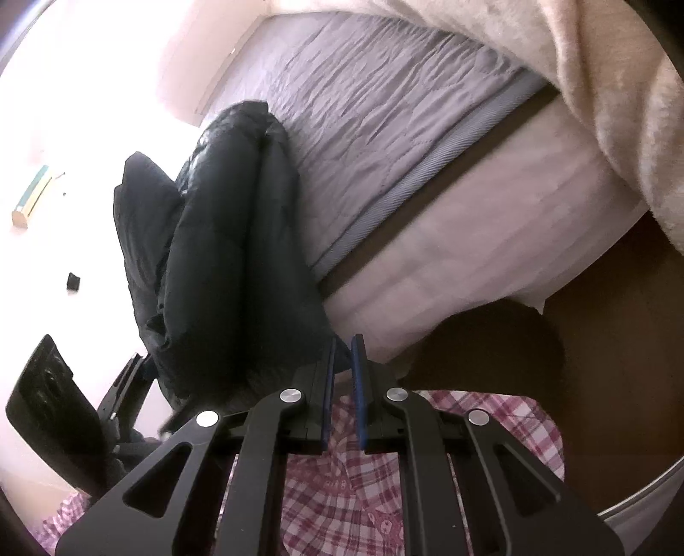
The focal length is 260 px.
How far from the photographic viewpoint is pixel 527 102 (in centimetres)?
9.2

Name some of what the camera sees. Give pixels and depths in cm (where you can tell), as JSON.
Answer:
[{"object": "grey quilted bed cover", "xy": [385, 128], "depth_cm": 15.7}, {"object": "jacket", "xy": [239, 257]}]

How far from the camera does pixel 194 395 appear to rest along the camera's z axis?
0.147 meters

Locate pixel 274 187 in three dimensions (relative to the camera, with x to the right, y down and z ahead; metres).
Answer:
(-0.051, -0.073, 0.195)

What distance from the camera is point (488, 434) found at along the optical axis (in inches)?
2.12

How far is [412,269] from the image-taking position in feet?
0.507

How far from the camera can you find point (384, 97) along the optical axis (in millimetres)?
162

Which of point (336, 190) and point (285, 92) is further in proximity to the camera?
point (285, 92)

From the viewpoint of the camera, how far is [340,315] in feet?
0.624

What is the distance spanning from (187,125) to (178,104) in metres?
0.214

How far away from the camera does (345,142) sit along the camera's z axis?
0.610 feet

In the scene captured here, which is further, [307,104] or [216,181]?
[307,104]

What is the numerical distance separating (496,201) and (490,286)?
0.164 ft

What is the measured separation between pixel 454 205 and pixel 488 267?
0.040 meters

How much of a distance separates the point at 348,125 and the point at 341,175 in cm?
4.9

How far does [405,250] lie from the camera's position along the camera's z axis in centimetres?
15.4

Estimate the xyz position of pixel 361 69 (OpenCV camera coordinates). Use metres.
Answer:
(0.021, -0.202, 0.192)
